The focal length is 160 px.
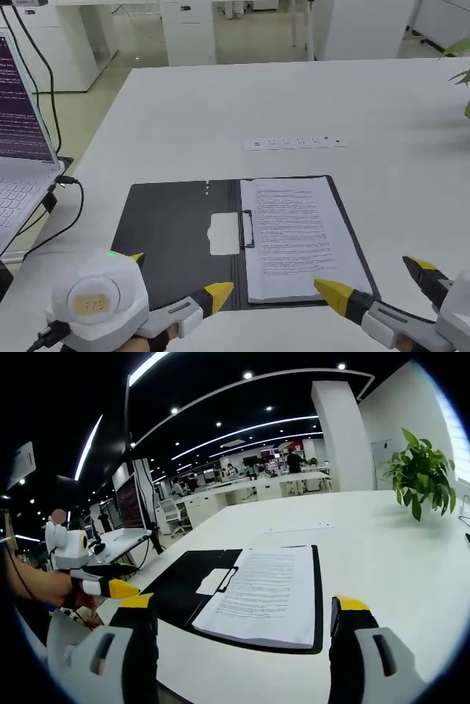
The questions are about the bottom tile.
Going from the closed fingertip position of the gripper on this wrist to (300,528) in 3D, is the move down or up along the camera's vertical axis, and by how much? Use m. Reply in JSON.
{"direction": "up", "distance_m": 0.076}

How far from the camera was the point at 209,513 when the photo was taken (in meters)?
2.819

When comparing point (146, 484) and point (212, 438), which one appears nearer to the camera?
point (146, 484)

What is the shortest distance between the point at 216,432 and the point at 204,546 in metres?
5.219

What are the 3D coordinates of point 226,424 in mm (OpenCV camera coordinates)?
(-457, -3422, 4044)

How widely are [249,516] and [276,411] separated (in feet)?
15.185

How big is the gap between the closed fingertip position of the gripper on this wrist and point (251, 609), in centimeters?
15.8

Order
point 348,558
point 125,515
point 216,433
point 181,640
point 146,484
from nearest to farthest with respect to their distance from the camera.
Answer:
point 181,640, point 348,558, point 125,515, point 146,484, point 216,433

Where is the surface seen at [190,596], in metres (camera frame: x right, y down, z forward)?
(-0.124, 0.158, 0.346)

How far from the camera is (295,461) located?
3.970 meters

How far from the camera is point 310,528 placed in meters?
0.527

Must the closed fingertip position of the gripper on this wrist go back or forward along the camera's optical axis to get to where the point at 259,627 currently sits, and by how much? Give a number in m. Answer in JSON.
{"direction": "forward", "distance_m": 0.091}

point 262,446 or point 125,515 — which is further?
point 262,446

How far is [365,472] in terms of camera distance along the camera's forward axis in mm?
1916

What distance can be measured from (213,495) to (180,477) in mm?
3690

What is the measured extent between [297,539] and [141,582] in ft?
1.856

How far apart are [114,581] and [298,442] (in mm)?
7002

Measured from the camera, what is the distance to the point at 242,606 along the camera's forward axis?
272mm

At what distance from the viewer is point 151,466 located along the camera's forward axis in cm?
485.1

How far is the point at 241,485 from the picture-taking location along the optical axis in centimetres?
297.8

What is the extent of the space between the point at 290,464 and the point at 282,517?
4.065 meters

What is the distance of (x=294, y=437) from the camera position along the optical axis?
210.86 inches

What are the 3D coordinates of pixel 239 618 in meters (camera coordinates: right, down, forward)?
(-0.002, 0.154, 0.248)

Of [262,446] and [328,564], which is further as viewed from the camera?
[262,446]

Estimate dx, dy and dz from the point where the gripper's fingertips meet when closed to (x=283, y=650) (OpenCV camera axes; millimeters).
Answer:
(59, 115, 49)

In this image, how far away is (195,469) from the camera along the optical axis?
5.597 m

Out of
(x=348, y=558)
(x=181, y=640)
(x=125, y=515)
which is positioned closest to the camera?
(x=181, y=640)
